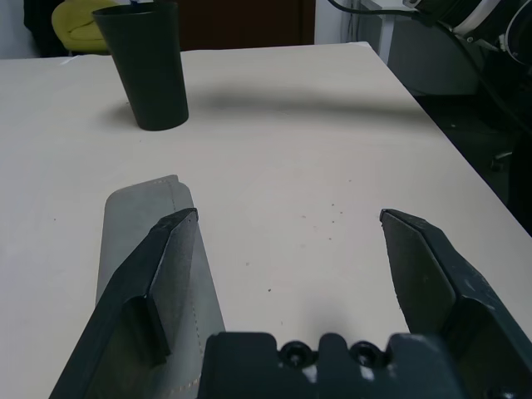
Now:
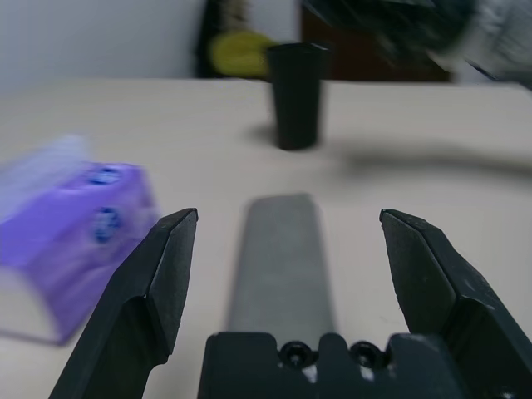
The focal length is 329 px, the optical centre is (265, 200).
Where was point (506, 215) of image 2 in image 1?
[364, 166]
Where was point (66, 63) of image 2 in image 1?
out of view
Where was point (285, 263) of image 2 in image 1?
hidden
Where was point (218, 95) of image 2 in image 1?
[59, 74]
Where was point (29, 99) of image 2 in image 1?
out of view
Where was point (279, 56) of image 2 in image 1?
[113, 21]
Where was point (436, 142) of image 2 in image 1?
[299, 103]
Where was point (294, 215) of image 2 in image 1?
[158, 205]
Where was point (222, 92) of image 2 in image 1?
[64, 71]
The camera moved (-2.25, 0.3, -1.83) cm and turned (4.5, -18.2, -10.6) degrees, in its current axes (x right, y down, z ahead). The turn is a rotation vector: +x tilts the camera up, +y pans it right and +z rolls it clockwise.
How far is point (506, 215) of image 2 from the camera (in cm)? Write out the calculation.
In image 1: (364, 166)
Lens distortion: small
Corrected for the turn = (364, 166) rotated by (-4.5, 18.2, 10.6) degrees = (497, 221)
Disparity in x = 497 - 506 = -9 px, too small to triangulate
Estimated depth: about 26.2 cm
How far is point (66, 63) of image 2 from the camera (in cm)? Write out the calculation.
In image 1: out of view, so can't triangulate
Estimated depth: about 132.2 cm
